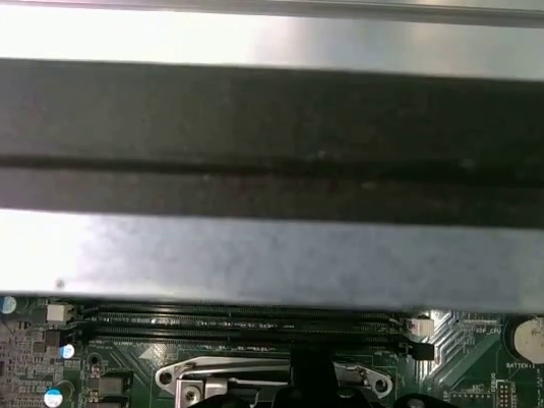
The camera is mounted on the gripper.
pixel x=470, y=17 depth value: 0.22 m
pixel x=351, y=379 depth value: 0.17 m
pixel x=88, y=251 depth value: 0.08 m
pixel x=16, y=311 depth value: 0.18 m
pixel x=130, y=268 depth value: 0.08 m
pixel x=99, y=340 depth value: 0.18 m
